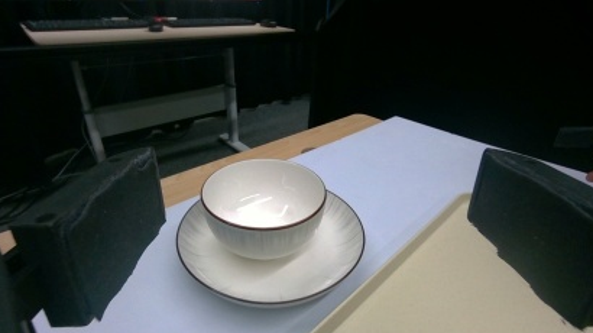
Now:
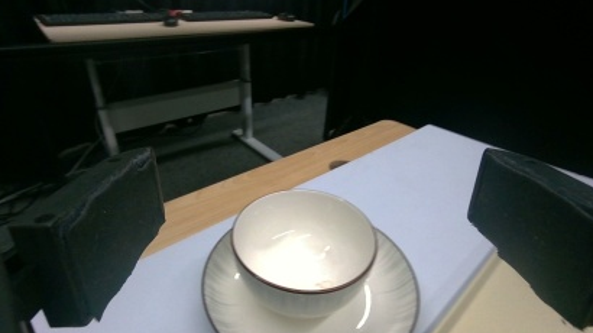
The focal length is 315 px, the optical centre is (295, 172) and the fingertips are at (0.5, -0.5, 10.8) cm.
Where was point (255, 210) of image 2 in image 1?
[221, 176]
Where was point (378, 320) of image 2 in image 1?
[330, 265]
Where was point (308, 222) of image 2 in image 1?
[270, 185]
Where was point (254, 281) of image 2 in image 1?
[217, 224]
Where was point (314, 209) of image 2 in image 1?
[276, 174]
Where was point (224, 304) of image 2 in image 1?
[198, 255]
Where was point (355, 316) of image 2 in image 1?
[311, 263]
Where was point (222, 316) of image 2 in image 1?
[195, 263]
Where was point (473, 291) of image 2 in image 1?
[417, 242]
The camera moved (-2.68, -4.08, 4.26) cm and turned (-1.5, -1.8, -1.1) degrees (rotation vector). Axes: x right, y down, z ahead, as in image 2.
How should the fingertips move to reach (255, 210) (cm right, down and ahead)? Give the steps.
In image 1: (221, 176)
Lens distortion: small
Corrected for the turn = (221, 176) rotated by (1.5, 1.8, 1.1) degrees = (231, 166)
Disparity in y = 166 - 210 = -44 px
Pixels from centre = 166 - 172 = -6 px
Depth = (focal length × move down - pixels from centre × move ahead) / disparity = (315 × (-4.08) - (-6) × 4.26) / (-44) = (-1285.2 - (-25.56)) / (-44) = -1259.64 / (-44) = 28.6 cm
Right of the camera = (x - centre x) × depth / focal length = (255 - 295) × 28.6 / 315 = -3.6 cm
Down from the camera = (y - centre y) × depth / focal length = (210 - 172) × 28.6 / 315 = 3.5 cm
From the fingertips = (right, down, depth) - fingertips = (-3.6, 3.5, 28.6) - (0.5, -0.5, 10.8) = (-4.1, 4.0, 17.8) cm
Between the fingers? no
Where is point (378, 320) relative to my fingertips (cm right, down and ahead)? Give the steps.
In image 1: (330, 265)
Lens distortion: small
Corrected for the turn = (330, 265) rotated by (1.5, 1.8, 1.1) degrees = (338, 257)
Disparity in y = 257 - 320 = -63 px
Pixels from centre = 257 - 172 = 85 px
Depth = (focal length × move down - pixels from centre × move ahead) / disparity = (315 × (-4.08) - 85 × 4.26) / (-63) = (-1285.2 - 362.1) / (-63) = -1647.3 / (-63) = 26.1 cm
Right of the camera = (x - centre x) × depth / focal length = (378 - 295) × 26.1 / 315 = 6.9 cm
Down from the camera = (y - centre y) × depth / focal length = (320 - 172) × 26.1 / 315 = 12.3 cm
From the fingertips = (right, down, depth) - fingertips = (6.9, 12.3, 26.1) - (0.5, -0.5, 10.8) = (6.4, 12.8, 15.3) cm
Between the fingers? no
